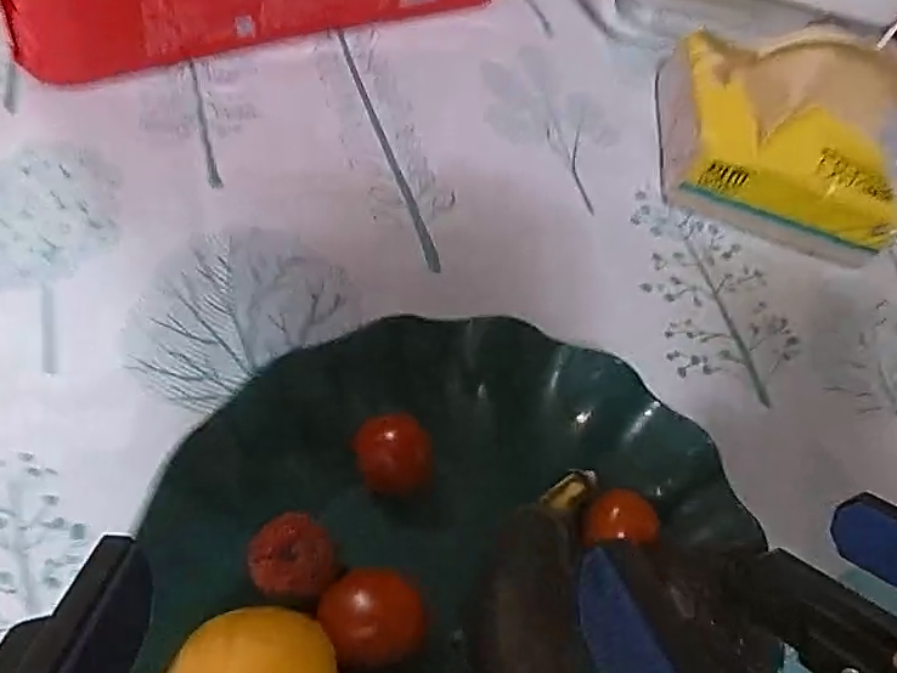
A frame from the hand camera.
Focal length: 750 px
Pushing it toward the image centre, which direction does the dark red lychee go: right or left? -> right
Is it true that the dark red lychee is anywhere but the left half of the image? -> no
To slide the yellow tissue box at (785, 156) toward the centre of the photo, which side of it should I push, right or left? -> right
